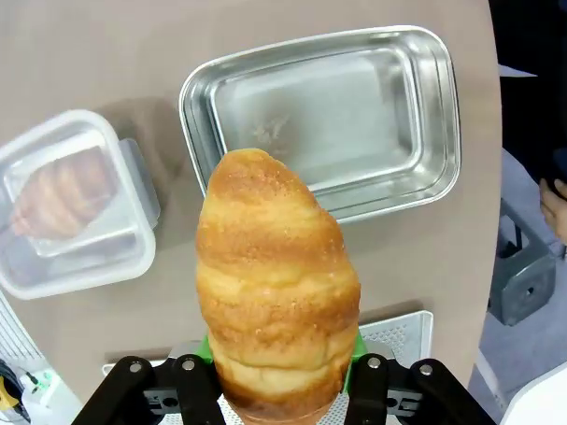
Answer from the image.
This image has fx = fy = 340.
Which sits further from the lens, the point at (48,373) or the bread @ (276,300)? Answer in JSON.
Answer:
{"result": "point at (48,373)"}
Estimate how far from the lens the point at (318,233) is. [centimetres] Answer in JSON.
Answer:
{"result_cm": 9.6}
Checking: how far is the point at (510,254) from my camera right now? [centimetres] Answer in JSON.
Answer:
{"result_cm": 123.9}
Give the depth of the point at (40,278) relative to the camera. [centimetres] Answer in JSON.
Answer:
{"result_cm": 25.6}
